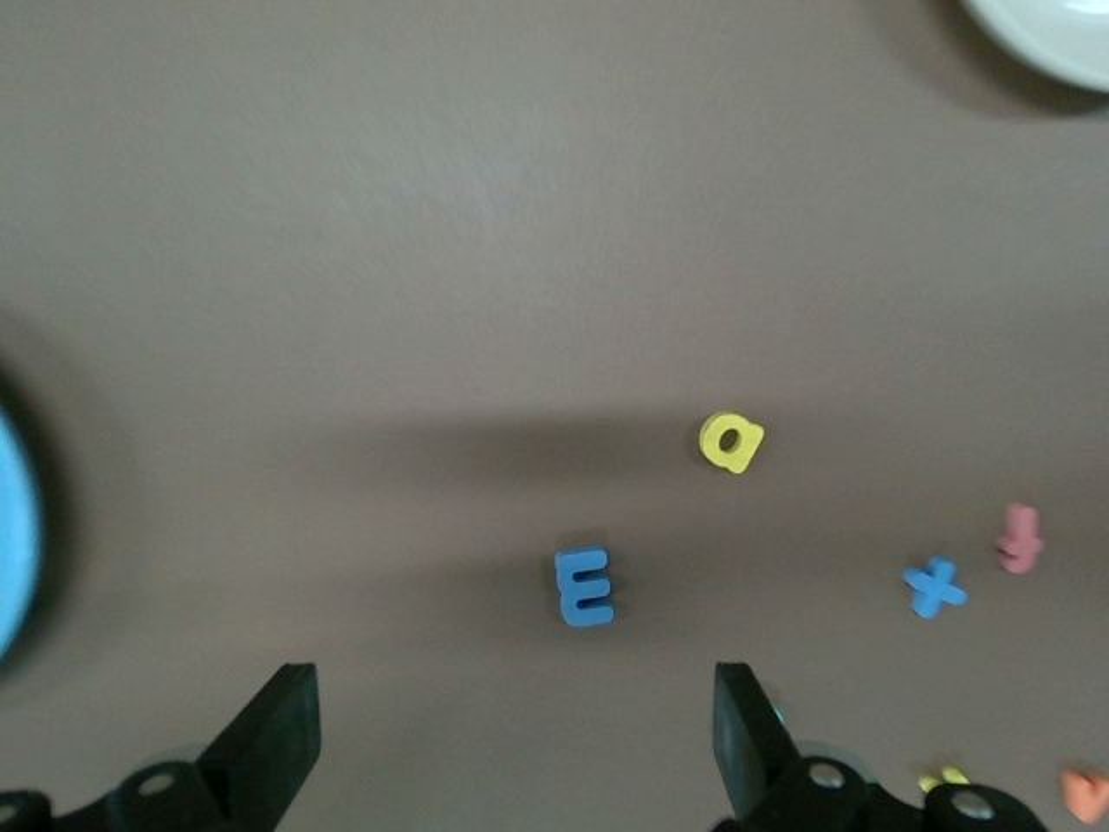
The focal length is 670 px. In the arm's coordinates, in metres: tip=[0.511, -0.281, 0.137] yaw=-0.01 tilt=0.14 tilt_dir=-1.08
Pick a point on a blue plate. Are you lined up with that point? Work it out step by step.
Blue plate: at (21, 512)
Spot straight below the gripper: (516, 494)
Gap right in the image ~ -0.199 m
Gap up in the image ~ 0.009 m, after correcting for the viewing angle (in raw pixels, the point is below the landing spot)
Image right, in the arm's axes = (cos(yaw), sin(yaw)) = (cos(-0.01), sin(-0.01)) = (1.000, -0.010)
Image up, in the arm's axes = (-sin(yaw), cos(yaw)) = (0.010, 1.000)
Move = gap right * image right + gap up * image up = -0.199 * (1.000, -0.010) + 0.009 * (0.010, 1.000) = (-0.199, 0.011) m
New position = tip + move = (0.511, -0.281) + (-0.199, 0.011) = (0.312, -0.270) m
Length of the move = sqrt((-0.199)**2 + 0.011**2) = 0.199 m
Lined up (within 0.02 m)? 0.199 >= 0.02, so no
